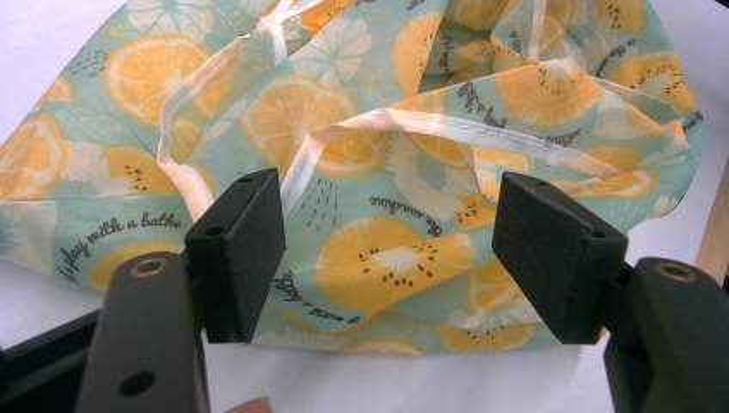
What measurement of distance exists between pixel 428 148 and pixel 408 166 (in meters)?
0.011

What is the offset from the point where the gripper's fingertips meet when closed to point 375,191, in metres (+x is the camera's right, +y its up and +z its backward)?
(-0.001, 0.001, -0.034)

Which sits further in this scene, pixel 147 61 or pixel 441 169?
pixel 147 61

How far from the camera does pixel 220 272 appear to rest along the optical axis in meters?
0.075

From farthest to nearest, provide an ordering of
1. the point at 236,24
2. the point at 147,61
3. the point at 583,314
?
1. the point at 236,24
2. the point at 147,61
3. the point at 583,314

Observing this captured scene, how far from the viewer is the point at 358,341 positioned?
0.491 ft

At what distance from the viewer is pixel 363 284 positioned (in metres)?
0.129

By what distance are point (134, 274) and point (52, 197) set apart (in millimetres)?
89

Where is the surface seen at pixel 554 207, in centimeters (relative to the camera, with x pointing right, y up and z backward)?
(4.3, 0.0, -8.5)

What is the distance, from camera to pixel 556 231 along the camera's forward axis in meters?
0.084

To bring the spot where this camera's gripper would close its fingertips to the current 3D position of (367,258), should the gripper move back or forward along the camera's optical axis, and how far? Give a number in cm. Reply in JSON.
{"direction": "forward", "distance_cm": 2.6}

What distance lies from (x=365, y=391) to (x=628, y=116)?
15.0 centimetres

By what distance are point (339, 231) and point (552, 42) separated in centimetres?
17.3

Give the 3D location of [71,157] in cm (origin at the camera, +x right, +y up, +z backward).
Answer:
(-10.9, 1.8, -13.7)

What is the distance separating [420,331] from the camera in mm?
157

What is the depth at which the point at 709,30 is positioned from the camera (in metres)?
0.372

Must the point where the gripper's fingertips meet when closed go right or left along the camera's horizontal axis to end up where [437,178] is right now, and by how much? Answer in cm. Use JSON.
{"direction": "right", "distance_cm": 2.4}

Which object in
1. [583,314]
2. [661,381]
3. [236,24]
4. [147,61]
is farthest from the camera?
[236,24]

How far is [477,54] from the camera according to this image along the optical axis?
0.214 m

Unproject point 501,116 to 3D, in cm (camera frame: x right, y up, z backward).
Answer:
(5.2, 3.4, -14.1)

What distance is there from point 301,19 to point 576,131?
13.4 centimetres

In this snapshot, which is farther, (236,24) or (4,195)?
(236,24)

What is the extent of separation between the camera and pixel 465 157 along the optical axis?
0.148 meters

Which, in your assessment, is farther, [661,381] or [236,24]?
[236,24]

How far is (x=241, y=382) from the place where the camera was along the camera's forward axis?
0.140 m

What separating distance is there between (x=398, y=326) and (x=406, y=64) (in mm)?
108

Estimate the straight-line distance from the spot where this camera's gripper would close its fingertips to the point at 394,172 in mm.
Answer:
38
